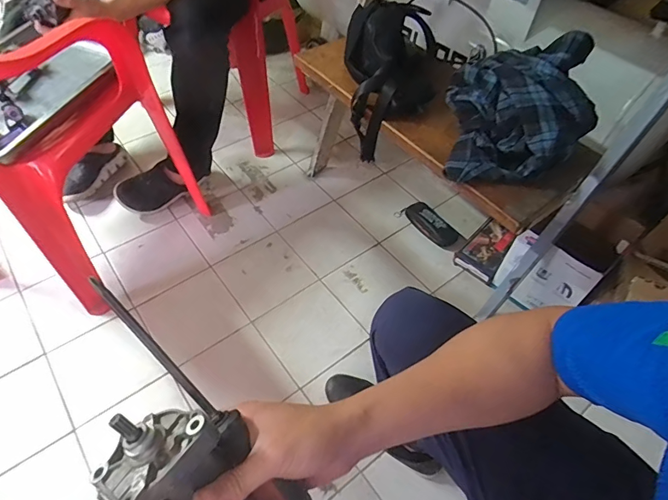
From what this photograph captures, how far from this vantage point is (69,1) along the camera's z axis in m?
0.746

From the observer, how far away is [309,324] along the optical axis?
98.0cm

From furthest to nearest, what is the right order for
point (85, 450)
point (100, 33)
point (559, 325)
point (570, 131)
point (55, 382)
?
point (55, 382) → point (85, 450) → point (100, 33) → point (570, 131) → point (559, 325)

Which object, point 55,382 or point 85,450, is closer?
point 85,450

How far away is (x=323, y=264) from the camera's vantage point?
1.094m

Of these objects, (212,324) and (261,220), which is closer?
(212,324)

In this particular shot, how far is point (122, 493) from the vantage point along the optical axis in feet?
0.832

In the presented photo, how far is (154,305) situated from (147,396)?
220 millimetres

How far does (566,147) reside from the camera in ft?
2.151

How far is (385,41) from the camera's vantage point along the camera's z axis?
2.766 feet

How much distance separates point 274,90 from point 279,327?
36.04 inches

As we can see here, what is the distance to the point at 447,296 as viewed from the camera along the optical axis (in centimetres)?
103.0

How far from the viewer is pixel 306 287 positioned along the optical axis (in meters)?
1.051

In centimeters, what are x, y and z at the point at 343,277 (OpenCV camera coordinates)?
(2.5, 6.8, 106.1)

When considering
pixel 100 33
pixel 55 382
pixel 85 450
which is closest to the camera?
pixel 100 33

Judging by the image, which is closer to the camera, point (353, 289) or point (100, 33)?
point (100, 33)

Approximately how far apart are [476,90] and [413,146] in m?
0.138

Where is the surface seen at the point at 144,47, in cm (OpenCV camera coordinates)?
(-72.3, -77.3, 163.4)

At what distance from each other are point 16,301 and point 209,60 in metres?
0.715

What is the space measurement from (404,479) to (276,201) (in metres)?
0.765

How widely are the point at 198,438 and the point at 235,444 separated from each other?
0.143ft

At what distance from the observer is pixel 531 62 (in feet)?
2.312

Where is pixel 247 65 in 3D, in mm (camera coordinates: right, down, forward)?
(-225, -479, 1108)
